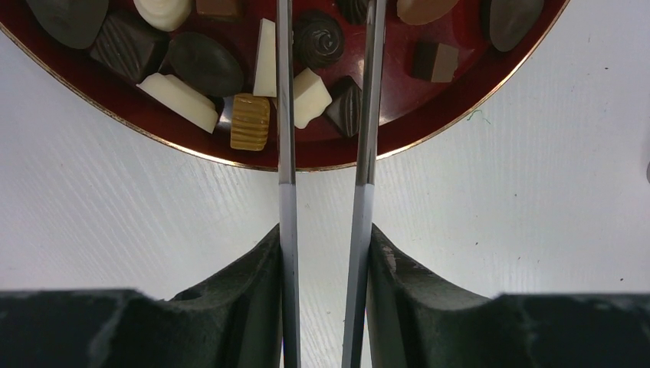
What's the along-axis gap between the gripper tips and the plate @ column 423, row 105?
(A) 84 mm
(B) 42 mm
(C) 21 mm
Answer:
A
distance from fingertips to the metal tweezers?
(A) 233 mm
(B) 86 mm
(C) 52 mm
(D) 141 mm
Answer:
B
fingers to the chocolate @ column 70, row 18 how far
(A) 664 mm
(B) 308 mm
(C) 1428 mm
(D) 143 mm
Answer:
D
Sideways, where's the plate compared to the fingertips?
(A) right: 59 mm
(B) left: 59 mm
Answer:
A
